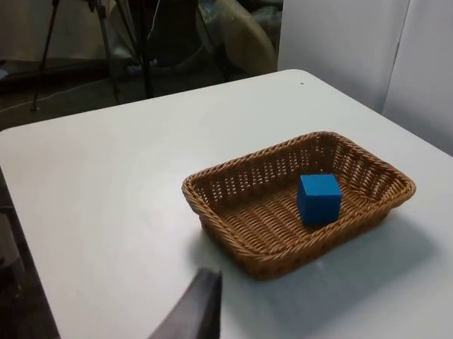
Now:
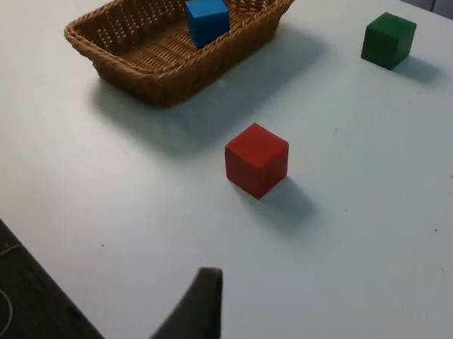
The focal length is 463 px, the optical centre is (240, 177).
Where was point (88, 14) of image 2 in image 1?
[208, 170]
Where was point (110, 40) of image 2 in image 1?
[220, 195]
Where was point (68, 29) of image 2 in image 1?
[186, 182]
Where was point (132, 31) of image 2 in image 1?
[242, 189]
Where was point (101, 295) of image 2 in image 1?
out of view
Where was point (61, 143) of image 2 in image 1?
[151, 297]
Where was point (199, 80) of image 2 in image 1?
[299, 260]
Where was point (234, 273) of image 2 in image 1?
out of view
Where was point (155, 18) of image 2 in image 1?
[267, 180]
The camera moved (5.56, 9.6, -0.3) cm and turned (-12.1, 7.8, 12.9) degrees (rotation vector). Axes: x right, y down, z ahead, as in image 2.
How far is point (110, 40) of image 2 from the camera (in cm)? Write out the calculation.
Match in image 1: (220, 195)
Lens distortion: small
With the camera's turn undone = (220, 195) rotated by (12.1, -7.8, -12.9) degrees = (149, 108)
Parallax in y = 108 - 40 = 68 px
Pixels from centre = 108 - 177 = -69 px
Depth = (focal length · move down - pixels from centre · move ahead) / parallax = (463 · 9.6 - (-69) · (-0.3)) / 68 = (4444.8 - 20.7) / 68 = 4424.1 / 68 = 65.1 cm
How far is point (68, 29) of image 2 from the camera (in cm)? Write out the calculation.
Match in image 1: (186, 182)
Lens distortion: small
With the camera's turn undone = (186, 182) rotated by (12.1, -7.8, -12.9) degrees = (111, 102)
Parallax in y = 102 - 29 = 73 px
Pixels from centre = 102 - 177 = -75 px
Depth = (focal length · move down - pixels from centre · move ahead) / parallax = (463 · 9.6 - (-75) · (-0.3)) / 73 = (4444.8 - 22.5) / 73 = 4422.3 / 73 = 60.6 cm
